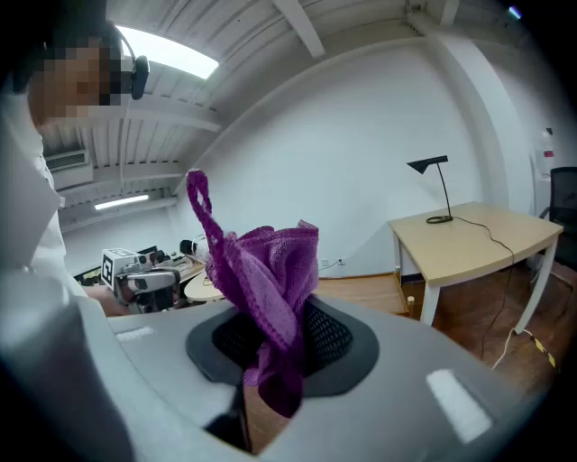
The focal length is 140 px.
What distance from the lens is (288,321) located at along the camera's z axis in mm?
73

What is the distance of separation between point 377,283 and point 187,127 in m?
3.022

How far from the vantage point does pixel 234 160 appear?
6.319 feet

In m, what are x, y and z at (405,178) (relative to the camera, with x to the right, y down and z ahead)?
(1.092, -0.449, 0.995)

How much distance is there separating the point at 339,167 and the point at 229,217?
1.951m

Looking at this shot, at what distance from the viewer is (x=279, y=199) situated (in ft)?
5.666

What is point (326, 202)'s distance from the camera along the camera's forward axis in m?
1.442

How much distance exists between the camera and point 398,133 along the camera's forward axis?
0.910 m

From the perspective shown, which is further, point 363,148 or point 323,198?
point 323,198

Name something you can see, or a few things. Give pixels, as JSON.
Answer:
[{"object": "cloth", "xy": [263, 271]}]

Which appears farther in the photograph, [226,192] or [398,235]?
[226,192]

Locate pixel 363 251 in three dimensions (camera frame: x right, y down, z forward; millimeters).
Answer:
(827, 278, 1362)

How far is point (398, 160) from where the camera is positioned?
98.1 cm

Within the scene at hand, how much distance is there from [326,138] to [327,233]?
1.044 meters

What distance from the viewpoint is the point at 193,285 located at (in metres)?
1.004

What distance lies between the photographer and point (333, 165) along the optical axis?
130.8 cm

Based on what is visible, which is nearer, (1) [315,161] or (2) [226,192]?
(1) [315,161]

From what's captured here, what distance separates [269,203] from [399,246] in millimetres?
1631
